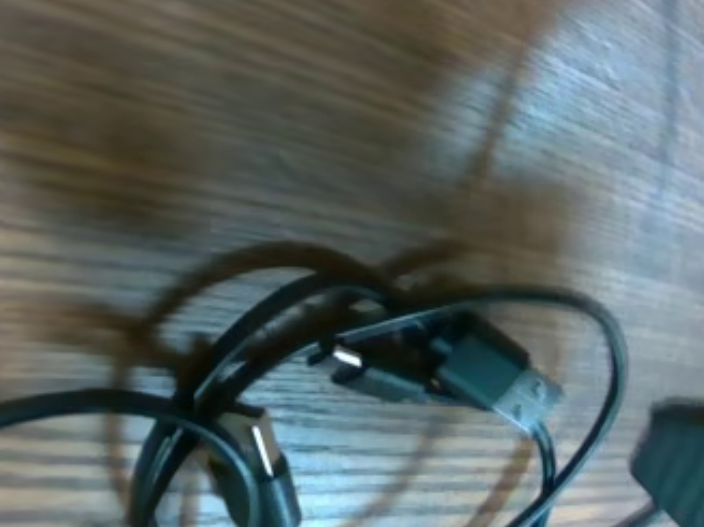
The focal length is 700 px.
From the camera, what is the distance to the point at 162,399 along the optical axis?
0.366ft

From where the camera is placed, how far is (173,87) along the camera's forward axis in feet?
0.306

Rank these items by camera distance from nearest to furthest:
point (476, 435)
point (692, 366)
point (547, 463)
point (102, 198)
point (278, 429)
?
point (102, 198) → point (278, 429) → point (476, 435) → point (547, 463) → point (692, 366)

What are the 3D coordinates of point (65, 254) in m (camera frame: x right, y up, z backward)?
(-0.040, 0.001, -0.094)

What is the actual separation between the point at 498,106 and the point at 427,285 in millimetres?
34

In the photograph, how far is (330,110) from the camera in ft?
0.355

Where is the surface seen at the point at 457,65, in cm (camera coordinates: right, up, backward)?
(1.7, 3.2, -11.8)

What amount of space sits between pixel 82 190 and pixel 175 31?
0.024 m

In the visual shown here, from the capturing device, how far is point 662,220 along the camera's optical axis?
169mm

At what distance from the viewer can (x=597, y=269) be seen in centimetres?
16.3

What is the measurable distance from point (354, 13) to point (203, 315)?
5.1 centimetres

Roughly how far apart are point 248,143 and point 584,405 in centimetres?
12.4

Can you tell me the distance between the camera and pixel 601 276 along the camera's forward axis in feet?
0.541

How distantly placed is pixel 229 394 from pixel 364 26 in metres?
0.063

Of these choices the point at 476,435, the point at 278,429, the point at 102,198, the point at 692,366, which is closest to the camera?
the point at 102,198

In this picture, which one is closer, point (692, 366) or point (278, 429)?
point (278, 429)

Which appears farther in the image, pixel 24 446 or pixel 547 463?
pixel 547 463

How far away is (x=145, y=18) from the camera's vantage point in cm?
8.8

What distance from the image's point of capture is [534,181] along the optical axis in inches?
5.49

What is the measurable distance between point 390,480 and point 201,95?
3.83 inches

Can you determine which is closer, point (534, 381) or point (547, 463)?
point (534, 381)

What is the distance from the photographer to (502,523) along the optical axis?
0.190 metres

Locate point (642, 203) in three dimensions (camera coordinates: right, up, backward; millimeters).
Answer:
(63, 13, -162)
